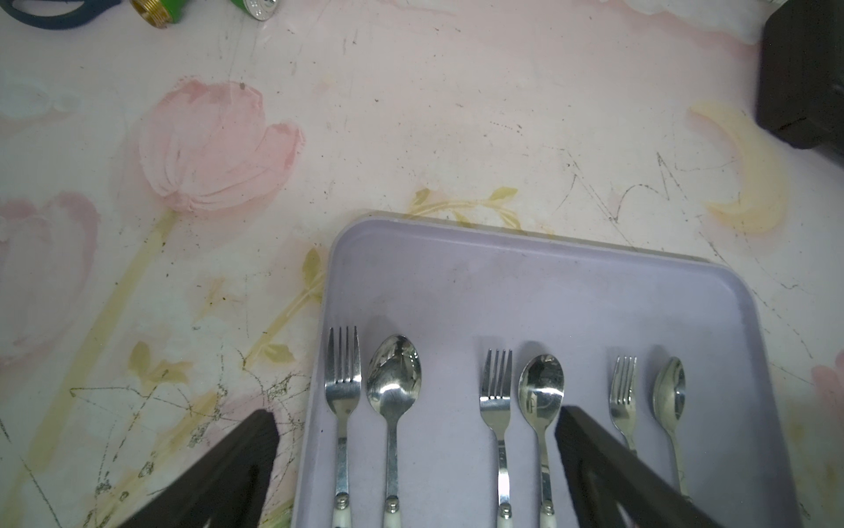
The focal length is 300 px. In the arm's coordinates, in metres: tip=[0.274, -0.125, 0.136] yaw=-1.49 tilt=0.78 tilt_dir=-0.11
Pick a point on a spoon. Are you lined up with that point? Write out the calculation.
Spoon: at (394, 380)
Spot straight below the gripper: (387, 389)
Error right in the image ≈ 0.003 m
Error up in the image ≈ 0.006 m
Image right, in the arm's axes = (cos(yaw), sin(yaw)) = (cos(-1.49), sin(-1.49)) = (0.081, -0.997)
Image up, in the arm's axes = (-sin(yaw), cos(yaw)) = (0.997, 0.081)
Move = error right * image right + error up * image up = 0.003 * (0.081, -0.997) + 0.006 * (0.997, 0.081) = (0.006, -0.003) m
Goal = tip + move = (0.274, -0.125) + (0.006, -0.003) = (0.280, -0.128) m
Distance to move = sqrt(0.006^2 + (-0.003)^2) = 0.007 m
Lined up (within 0.02 m)? 0.007 < 0.02, so yes
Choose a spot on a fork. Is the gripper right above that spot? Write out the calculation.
Fork: at (344, 365)
Spot straight below the gripper: (387, 389)
Error right in the image ≈ -0.029 m
Error up in the image ≈ 0.013 m
Image right, in the arm's axes = (cos(yaw), sin(yaw)) = (cos(-1.49), sin(-1.49)) = (0.081, -0.997)
Image up, in the arm's axes = (-sin(yaw), cos(yaw)) = (0.997, 0.081)
Move = error right * image right + error up * image up = -0.029 * (0.081, -0.997) + 0.013 * (0.997, 0.081) = (0.011, 0.030) m
Goal = tip + move = (0.274, -0.125) + (0.011, 0.030) = (0.285, -0.095) m
Distance to move = sqrt(0.011^2 + 0.030^2) = 0.032 m
Lined up (within 0.02 m)? 0.032 >= 0.02, so no
